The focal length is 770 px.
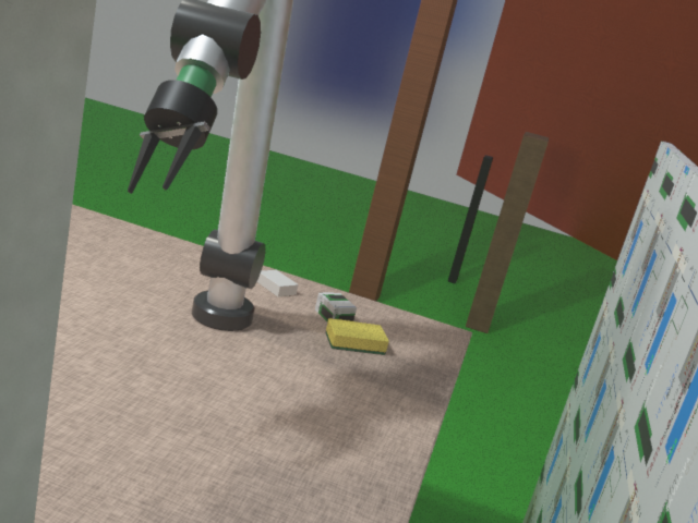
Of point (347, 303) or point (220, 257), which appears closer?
point (220, 257)

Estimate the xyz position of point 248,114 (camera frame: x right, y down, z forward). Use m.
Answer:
(-0.170, -0.247, 1.304)

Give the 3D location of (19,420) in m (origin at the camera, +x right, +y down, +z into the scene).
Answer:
(-0.163, 0.078, 0.379)

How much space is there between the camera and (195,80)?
3.322ft

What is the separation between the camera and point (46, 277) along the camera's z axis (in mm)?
365

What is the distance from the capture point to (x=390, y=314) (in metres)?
1.728

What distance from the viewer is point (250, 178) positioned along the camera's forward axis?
1355 mm

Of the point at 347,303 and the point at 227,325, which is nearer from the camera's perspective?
the point at 227,325

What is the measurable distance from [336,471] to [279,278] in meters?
0.667

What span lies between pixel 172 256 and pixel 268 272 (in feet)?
0.743

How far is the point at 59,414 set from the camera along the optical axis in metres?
1.080

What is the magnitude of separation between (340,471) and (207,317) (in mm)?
461

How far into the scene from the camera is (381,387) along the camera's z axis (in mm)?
1385

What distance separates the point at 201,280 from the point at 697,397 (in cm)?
110.0

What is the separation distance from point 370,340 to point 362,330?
33 mm

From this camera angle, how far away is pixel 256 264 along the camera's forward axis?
4.755 ft

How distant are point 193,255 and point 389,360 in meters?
0.564

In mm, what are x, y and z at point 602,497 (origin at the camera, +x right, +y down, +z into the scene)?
(351, 327, 1079)

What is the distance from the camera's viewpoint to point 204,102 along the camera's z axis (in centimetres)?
99.3

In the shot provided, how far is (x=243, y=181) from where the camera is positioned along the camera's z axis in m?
1.357
